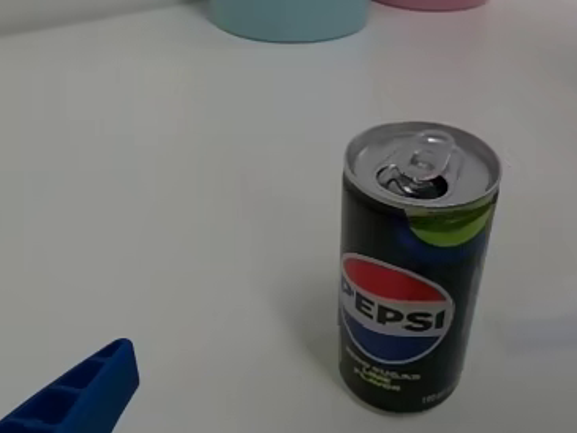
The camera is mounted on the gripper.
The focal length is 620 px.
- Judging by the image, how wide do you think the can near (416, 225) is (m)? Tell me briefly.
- The span of the can near (416, 225) from edge to edge is 0.05 m.
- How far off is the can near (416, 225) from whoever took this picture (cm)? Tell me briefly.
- The can near (416, 225) has a depth from the camera of 19 cm.
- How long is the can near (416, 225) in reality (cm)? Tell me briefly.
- In real life, the can near (416, 225) is about 11 cm long.
